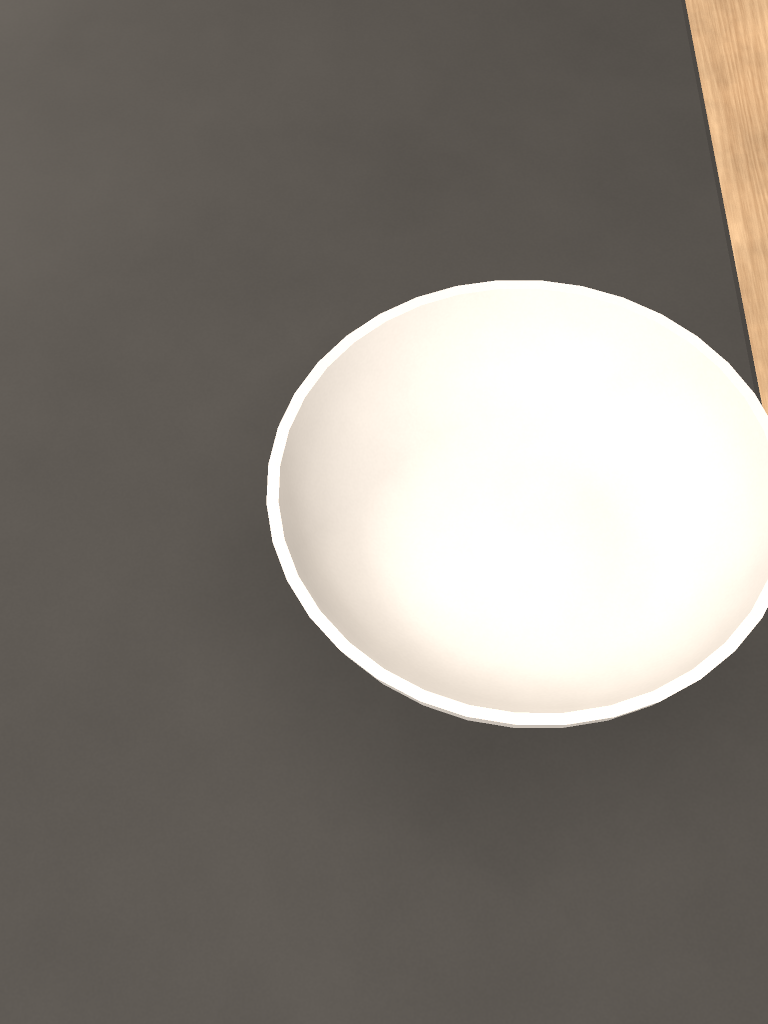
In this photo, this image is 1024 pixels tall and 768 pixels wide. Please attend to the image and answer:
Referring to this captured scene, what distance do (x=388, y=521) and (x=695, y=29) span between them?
1.29 m

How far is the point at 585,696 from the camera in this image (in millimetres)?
395

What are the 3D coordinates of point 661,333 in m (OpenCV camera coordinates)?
(0.073, -0.047, 0.430)

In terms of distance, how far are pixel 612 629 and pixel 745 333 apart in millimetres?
109

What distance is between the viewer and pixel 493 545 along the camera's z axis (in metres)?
0.43

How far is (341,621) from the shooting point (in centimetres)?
39.8

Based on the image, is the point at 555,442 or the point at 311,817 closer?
the point at 311,817

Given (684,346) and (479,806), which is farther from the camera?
(684,346)

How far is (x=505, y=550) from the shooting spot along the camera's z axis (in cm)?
42.8

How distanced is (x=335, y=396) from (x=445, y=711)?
9.6cm

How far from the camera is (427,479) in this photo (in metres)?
0.44

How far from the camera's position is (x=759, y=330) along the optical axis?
1.40 m

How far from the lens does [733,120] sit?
1.53m

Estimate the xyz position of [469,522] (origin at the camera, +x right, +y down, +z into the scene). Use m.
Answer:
(0.023, 0.003, 0.433)

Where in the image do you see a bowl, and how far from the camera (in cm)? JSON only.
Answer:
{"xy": [525, 503], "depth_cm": 43.6}

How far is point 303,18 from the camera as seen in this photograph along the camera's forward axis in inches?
21.24

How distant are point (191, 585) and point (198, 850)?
0.07 meters

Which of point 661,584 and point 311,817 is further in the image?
point 661,584
